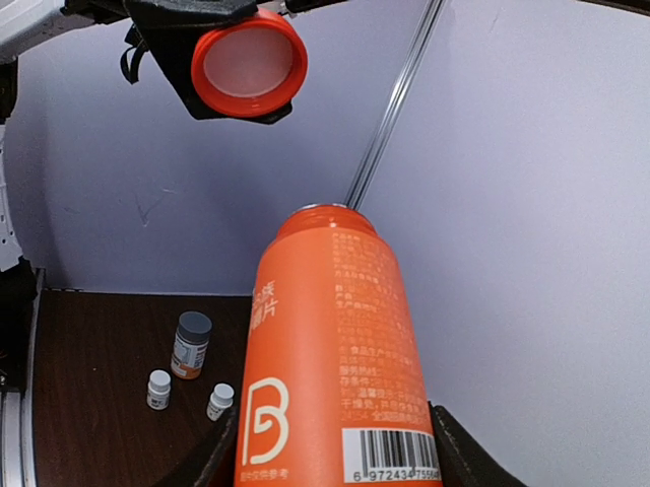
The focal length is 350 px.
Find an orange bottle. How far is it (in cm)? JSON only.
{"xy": [335, 416], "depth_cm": 6.3}
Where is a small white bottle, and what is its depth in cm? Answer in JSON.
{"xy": [221, 395], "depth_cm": 43.5}
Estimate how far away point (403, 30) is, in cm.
75.5
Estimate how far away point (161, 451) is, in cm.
35.9
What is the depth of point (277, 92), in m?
0.145
